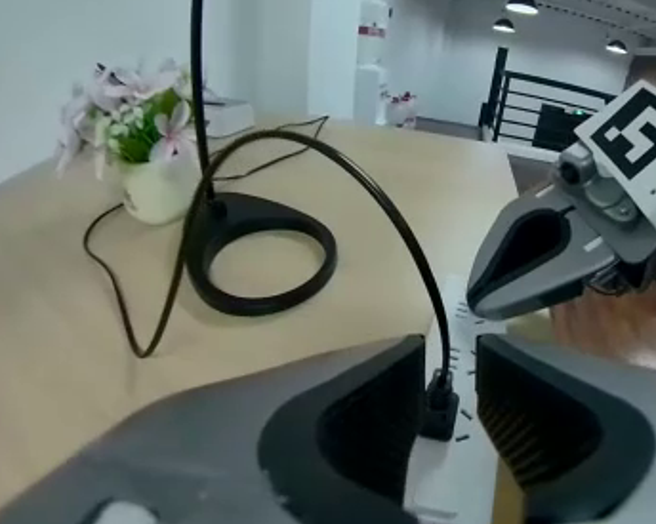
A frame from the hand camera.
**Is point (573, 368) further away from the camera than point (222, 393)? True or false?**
False

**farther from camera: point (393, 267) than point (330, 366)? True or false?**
True

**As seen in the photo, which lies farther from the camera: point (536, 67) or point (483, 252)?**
Point (536, 67)

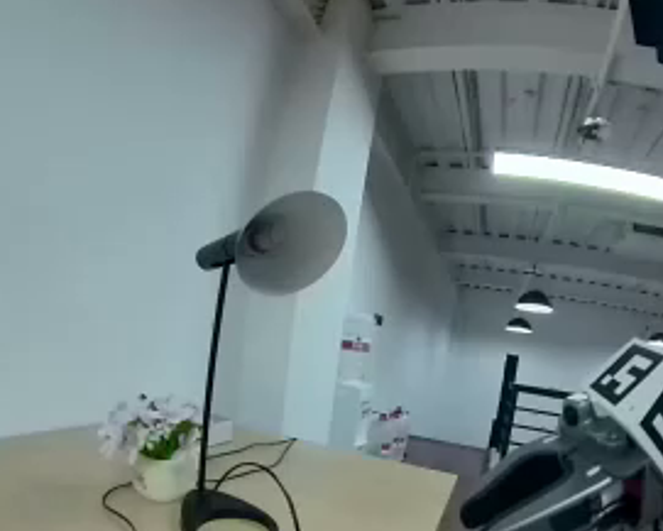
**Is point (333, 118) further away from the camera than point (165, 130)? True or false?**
True

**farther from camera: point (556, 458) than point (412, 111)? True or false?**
False

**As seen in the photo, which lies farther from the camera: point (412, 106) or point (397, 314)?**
Point (397, 314)

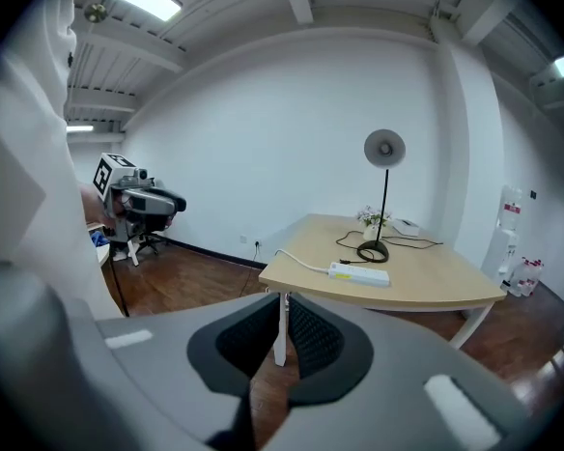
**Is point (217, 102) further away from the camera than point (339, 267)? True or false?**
True

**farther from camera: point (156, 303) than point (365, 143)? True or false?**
True

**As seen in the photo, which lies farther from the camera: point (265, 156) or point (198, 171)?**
Point (198, 171)

